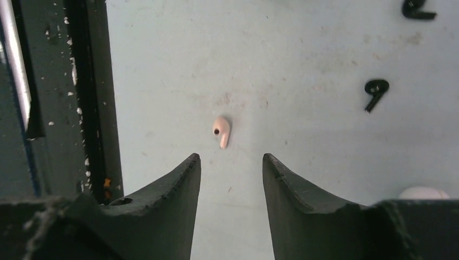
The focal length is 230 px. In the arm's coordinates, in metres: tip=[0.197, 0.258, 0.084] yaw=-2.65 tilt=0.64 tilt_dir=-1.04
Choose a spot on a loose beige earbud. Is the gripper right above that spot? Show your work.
Loose beige earbud: at (221, 130)
Going straight down, the gripper lands at: (234, 128)
Error right in the picture ~ -0.012 m
Error up in the picture ~ -0.001 m
Picture right, in the arm's axes = (cos(yaw), sin(yaw)) = (cos(-2.65), sin(-2.65)) = (-0.882, -0.472)
Picture up, in the arm's axes = (-sin(yaw), cos(yaw)) = (0.472, -0.882)
Move = error right * picture right + error up * picture up = -0.012 * (-0.882, -0.472) + (-0.001) * (0.472, -0.882) = (0.010, 0.007) m
New position = tip + move = (0.197, 0.258) + (0.010, 0.007) = (0.207, 0.265) m
Length of the move = sqrt(0.010**2 + 0.007**2) = 0.012 m
Lined up (within 0.02 m)? 0.012 < 0.02, so yes
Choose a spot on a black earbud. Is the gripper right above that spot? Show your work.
Black earbud: at (375, 92)
Going straight down, the gripper lands at: (234, 128)
Error right in the picture ~ 0.125 m
Error up in the picture ~ 0.035 m
Picture right, in the arm's axes = (cos(yaw), sin(yaw)) = (cos(-2.65), sin(-2.65)) = (-0.882, -0.472)
Picture up, in the arm's axes = (-sin(yaw), cos(yaw)) = (0.472, -0.882)
Move = error right * picture right + error up * picture up = 0.125 * (-0.882, -0.472) + 0.035 * (0.472, -0.882) = (-0.094, -0.090) m
New position = tip + move = (0.197, 0.258) + (-0.094, -0.090) = (0.103, 0.168) m
Length of the move = sqrt((-0.094)**2 + (-0.090)**2) = 0.130 m
Lined up (within 0.02 m)? 0.130 >= 0.02, so no
